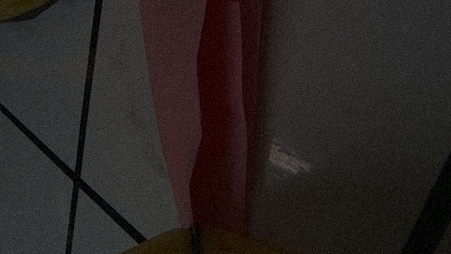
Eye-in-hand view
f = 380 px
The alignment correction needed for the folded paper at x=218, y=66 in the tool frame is 0.4 centimetres right and 4.4 centimetres up.
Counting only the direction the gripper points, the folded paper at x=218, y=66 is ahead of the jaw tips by 1.0 centimetres.
